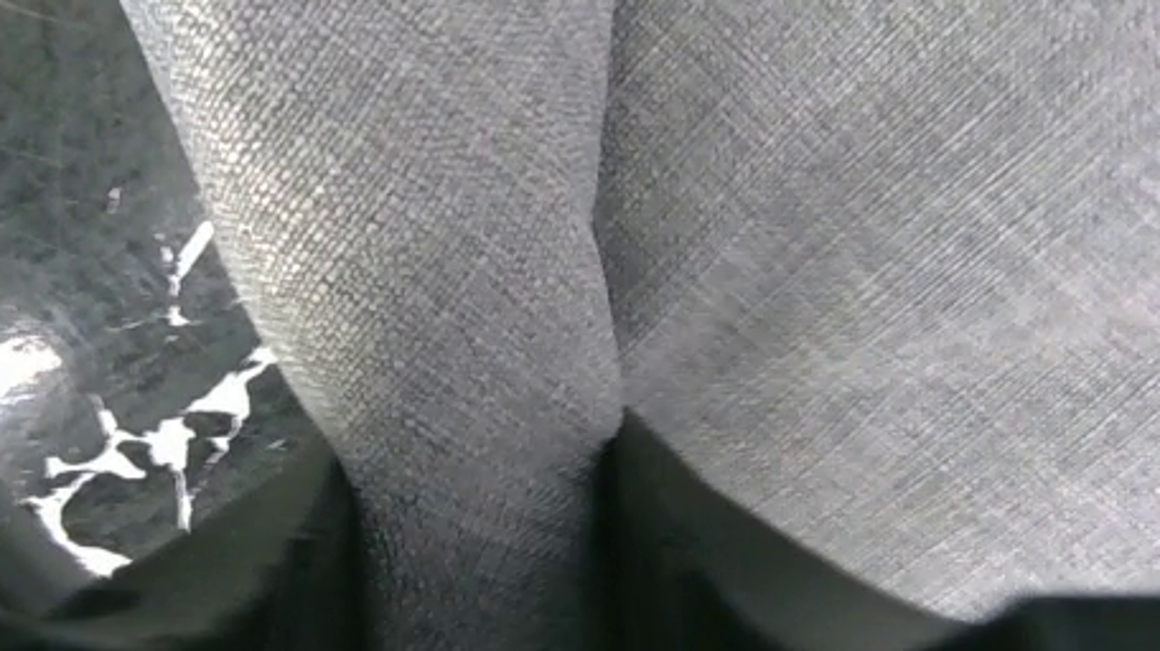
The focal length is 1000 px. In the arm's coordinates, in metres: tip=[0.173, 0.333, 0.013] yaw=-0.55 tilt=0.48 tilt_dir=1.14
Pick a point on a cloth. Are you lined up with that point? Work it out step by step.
Cloth: pixel (731, 57)
Going straight down, the gripper lands at: (494, 425)
Gap right in the picture ~ 0.030 m
Gap up in the picture ~ 0.054 m
Picture right, in the arm's axes = (cos(yaw), sin(yaw)) = (cos(-0.55), sin(-0.55)) = (0.853, -0.523)
Picture up, in the arm's axes = (-sin(yaw), cos(yaw)) = (0.523, 0.853)
Move = gap right * picture right + gap up * picture up = 0.030 * (0.853, -0.523) + 0.054 * (0.523, 0.853) = (0.054, 0.030) m
Goal = tip + move = (0.173, 0.333) + (0.054, 0.030) = (0.227, 0.363) m
Length of the move = sqrt(0.054**2 + 0.030**2) = 0.062 m
Lined up (within 0.02 m)? 0.062 >= 0.02, so no
